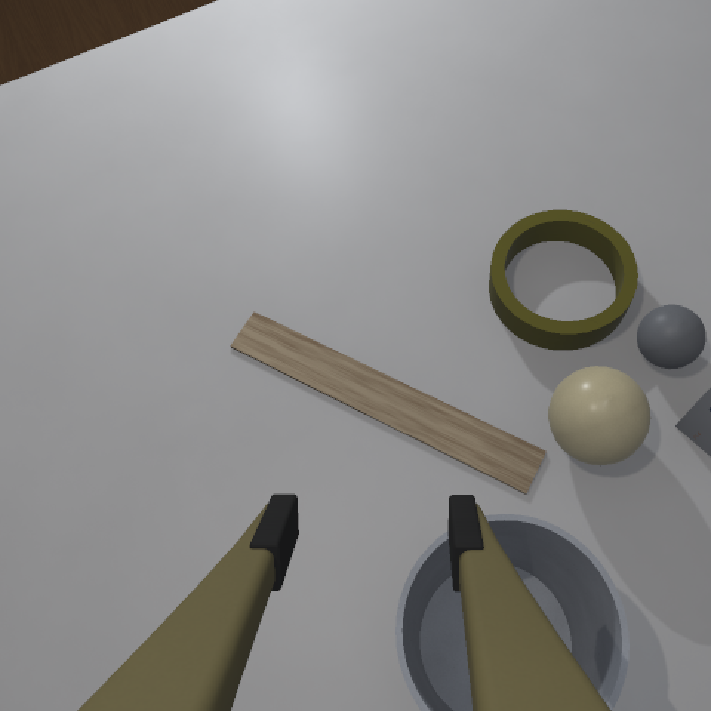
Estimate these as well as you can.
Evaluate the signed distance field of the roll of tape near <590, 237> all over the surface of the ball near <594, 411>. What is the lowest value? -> approximately 2.7 cm
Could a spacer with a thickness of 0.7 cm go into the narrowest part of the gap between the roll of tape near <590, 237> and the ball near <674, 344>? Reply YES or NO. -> YES
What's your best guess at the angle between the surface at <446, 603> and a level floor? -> approximately 0°
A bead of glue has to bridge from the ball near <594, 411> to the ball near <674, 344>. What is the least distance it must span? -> approximately 2.6 cm
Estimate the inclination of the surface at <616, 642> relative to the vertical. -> approximately 3°
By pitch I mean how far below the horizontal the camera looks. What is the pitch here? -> approximately 64°
